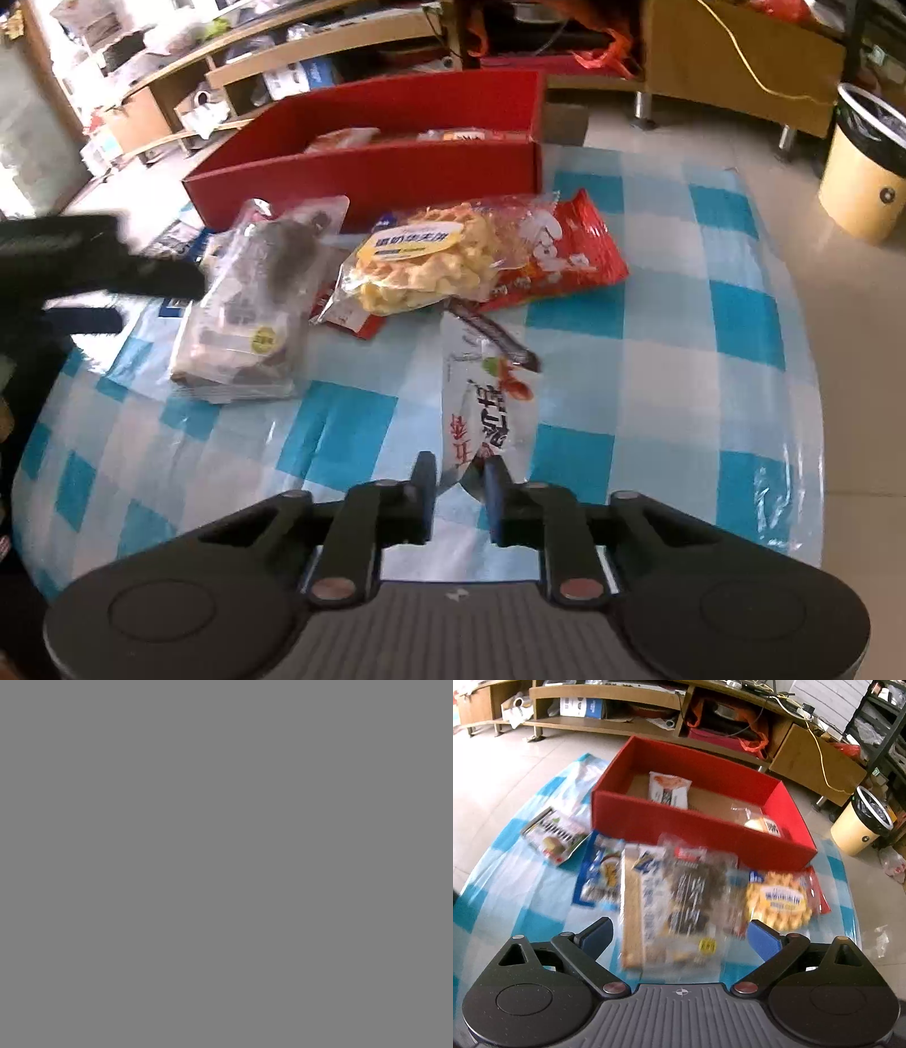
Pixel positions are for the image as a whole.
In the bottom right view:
How far into the scene is the blue packet at (599, 877), counting from the camera?
Options: 0.059 m | 0.434 m | 0.223 m | 0.114 m
0.223 m
How far into the scene is the cream waste bin at (861, 824), counting from the camera?
Options: 0.419 m | 0.240 m | 1.282 m | 0.733 m
0.733 m
How far into the scene is the red cardboard box at (682, 826), counting from the camera?
Options: 0.514 m | 0.245 m
0.245 m
